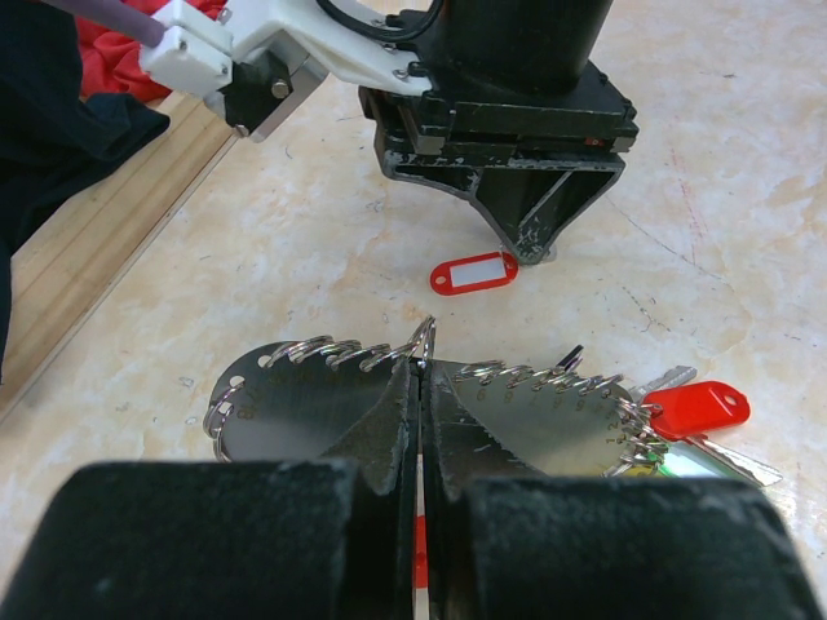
If you listed the objects in the order a Hebrew reader scans a line, which comes first, the red-tagged key at [699, 407] or the red tag at [483, 271]?
the red-tagged key
If the photo were rotated 180 degrees, would the red tag at [483, 271] be to the left or right of the red-tagged key at [699, 407]?
right
